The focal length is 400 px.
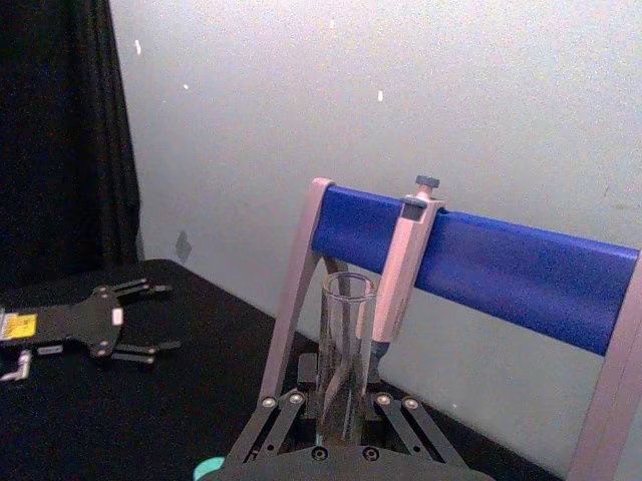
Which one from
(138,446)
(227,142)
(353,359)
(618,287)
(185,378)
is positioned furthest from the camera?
(227,142)

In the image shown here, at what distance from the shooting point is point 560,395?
389 millimetres

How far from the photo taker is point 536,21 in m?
0.34

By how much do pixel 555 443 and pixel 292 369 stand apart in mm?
316

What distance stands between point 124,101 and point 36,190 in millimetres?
277

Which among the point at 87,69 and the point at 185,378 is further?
the point at 87,69

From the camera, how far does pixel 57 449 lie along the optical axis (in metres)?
0.40

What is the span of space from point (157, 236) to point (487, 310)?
32.50 inches

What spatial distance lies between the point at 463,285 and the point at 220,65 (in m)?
0.55

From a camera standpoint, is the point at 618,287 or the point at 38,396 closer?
the point at 618,287

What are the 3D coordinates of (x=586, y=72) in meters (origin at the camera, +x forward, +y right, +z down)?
(0.324, 0.222, -0.140)

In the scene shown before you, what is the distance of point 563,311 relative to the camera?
25.7 cm

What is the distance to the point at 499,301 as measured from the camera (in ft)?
0.93

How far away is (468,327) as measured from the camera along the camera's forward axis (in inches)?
17.36

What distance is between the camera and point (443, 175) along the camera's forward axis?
42.8cm

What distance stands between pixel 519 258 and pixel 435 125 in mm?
200

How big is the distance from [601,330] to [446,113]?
257mm

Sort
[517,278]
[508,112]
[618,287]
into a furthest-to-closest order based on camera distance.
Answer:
[508,112] → [517,278] → [618,287]

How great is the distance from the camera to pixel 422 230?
12.06 inches

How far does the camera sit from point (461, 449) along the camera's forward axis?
0.42 metres

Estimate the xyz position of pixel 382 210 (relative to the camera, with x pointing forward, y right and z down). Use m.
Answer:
(0.356, 0.057, -0.027)

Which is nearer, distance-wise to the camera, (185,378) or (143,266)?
(185,378)

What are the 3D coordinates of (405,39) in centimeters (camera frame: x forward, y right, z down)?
(42.5, 9.4, -21.8)
